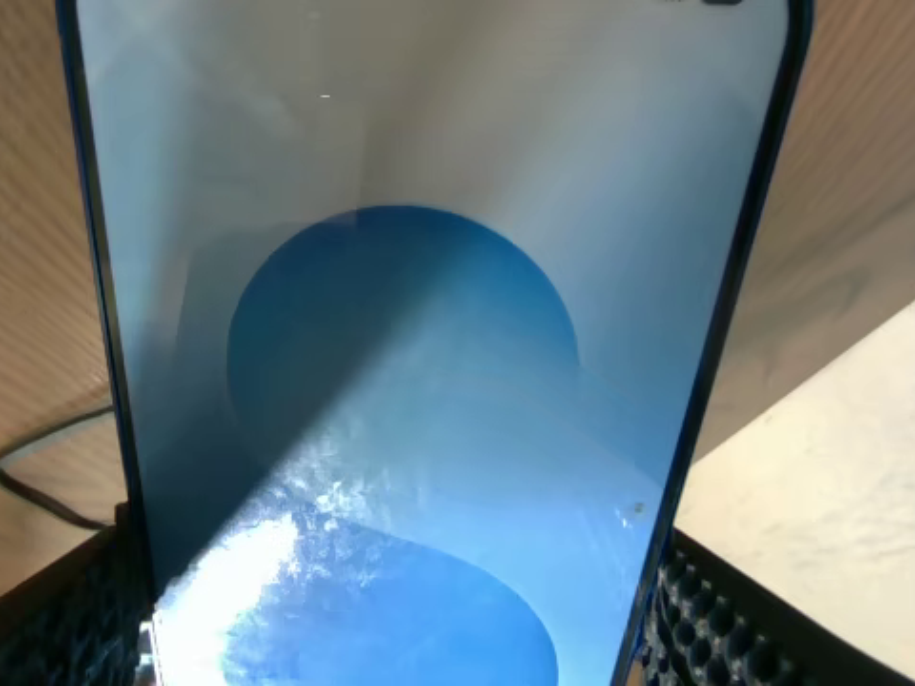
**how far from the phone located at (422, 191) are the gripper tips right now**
5.8 cm

